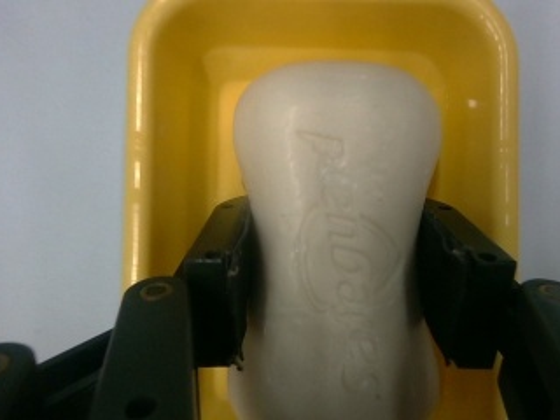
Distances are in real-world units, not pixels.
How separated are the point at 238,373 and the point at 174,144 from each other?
0.06 meters

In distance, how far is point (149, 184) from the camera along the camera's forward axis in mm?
95

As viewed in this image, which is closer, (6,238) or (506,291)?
(506,291)

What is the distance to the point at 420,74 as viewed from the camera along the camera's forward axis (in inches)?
4.27

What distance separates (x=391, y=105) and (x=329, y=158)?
1.6 cm

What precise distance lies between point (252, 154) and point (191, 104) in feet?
0.14

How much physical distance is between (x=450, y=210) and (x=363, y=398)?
0.05 m

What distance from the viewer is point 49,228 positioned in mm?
127

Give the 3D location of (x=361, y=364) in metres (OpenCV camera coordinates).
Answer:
(0.015, 0.028, 0.069)

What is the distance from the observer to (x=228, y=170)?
11.5 centimetres

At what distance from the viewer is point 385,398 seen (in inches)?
2.73

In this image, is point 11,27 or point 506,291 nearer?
point 506,291

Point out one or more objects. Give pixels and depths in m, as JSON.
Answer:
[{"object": "white soap bar", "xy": [335, 237], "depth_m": 0.069}, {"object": "glossy yellow plastic soap dish", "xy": [140, 132], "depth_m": 0.094}]

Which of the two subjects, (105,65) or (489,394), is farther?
(105,65)

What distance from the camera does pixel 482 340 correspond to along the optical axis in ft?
0.23

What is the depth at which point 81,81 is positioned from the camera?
128 millimetres

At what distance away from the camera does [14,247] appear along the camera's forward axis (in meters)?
0.13

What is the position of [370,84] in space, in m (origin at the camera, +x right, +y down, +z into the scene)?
(0.017, -0.024, 0.072)
